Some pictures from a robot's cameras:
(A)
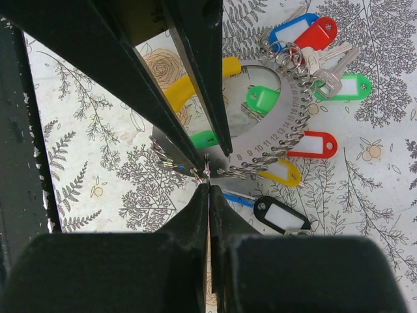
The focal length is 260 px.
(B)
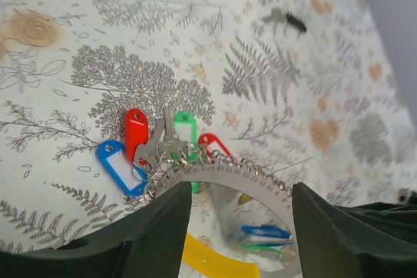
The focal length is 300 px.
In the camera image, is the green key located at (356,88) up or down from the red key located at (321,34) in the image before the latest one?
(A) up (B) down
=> (B) down
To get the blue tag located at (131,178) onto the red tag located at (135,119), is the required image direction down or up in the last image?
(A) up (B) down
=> (A) up
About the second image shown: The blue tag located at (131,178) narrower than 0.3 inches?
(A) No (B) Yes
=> (A) No
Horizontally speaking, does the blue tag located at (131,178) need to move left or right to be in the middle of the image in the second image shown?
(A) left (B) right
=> (B) right
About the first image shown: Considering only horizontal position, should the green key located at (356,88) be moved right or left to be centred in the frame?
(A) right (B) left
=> (B) left
